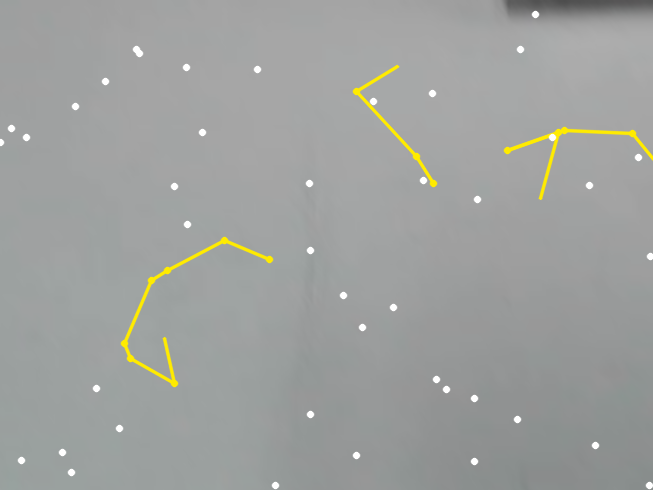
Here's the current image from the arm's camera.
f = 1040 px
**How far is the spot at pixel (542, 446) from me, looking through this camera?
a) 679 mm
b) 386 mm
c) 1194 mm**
b

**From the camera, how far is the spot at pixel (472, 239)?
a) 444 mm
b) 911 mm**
a

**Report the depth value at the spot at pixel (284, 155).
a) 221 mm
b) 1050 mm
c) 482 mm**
c

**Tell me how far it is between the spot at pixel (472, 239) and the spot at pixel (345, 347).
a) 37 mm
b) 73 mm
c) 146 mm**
b

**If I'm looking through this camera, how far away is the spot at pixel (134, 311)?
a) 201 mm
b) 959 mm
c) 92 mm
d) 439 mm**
d

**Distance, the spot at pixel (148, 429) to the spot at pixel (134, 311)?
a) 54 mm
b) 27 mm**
a

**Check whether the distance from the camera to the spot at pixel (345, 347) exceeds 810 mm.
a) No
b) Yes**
a

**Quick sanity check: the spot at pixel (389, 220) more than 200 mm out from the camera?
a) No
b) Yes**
b

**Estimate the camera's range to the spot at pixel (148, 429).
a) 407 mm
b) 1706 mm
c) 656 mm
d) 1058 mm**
a

